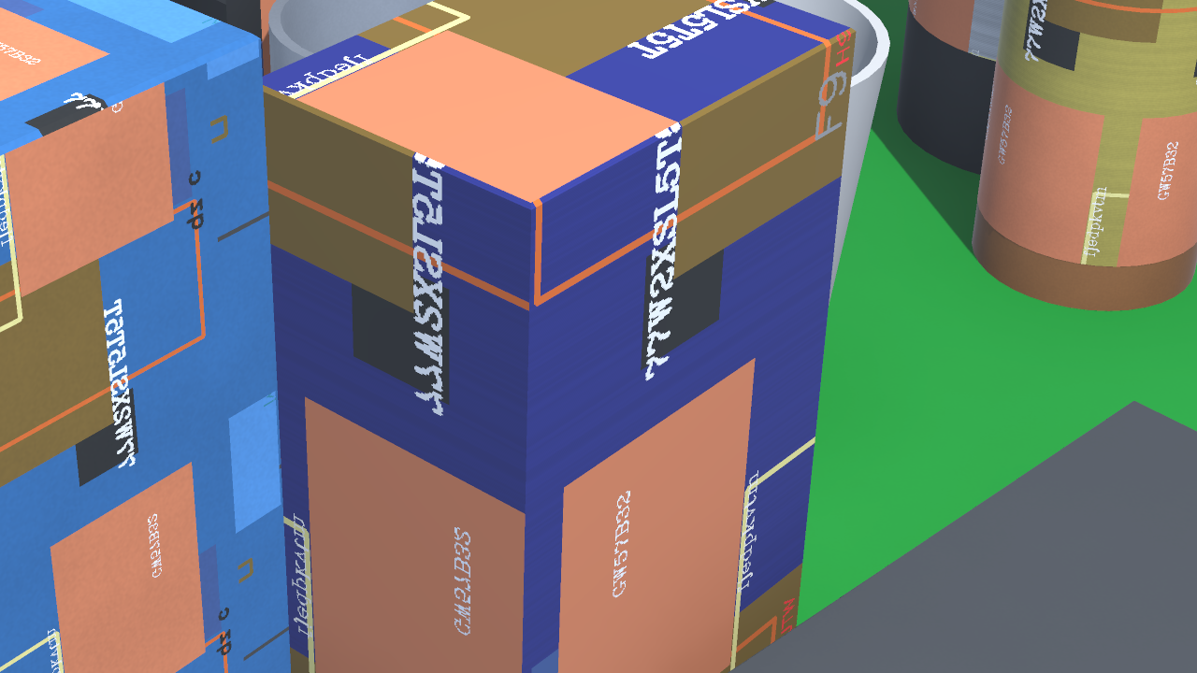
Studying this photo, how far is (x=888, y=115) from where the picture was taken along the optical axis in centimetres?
78.4

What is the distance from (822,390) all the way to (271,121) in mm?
241

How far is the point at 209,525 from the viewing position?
0.363m

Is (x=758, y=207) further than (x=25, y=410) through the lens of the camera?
Yes

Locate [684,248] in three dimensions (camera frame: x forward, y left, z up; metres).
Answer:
(0.450, -0.016, 0.017)

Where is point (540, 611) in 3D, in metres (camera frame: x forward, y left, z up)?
(0.458, 0.011, -0.054)

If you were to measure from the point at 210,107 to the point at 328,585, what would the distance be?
18.4 centimetres

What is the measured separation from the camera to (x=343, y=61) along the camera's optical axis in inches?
17.73

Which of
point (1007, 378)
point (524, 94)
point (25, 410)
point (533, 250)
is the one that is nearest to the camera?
point (25, 410)

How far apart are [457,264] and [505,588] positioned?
0.069 m

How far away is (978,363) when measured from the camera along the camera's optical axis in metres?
0.657

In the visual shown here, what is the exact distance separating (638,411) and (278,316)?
74 mm

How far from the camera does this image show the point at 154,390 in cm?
34.1

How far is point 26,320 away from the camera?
1.033ft

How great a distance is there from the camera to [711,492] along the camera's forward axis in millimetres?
495

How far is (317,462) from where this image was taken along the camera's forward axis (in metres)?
0.477

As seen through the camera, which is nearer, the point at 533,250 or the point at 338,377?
the point at 533,250

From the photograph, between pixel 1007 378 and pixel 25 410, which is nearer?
pixel 25 410

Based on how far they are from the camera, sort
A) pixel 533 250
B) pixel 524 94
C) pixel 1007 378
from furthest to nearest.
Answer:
1. pixel 1007 378
2. pixel 524 94
3. pixel 533 250

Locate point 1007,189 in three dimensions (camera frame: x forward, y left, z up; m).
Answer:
(0.680, -0.118, 0.043)

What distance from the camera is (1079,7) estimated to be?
0.638 meters

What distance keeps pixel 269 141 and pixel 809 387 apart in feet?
0.447

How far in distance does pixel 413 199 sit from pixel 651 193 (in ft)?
0.144
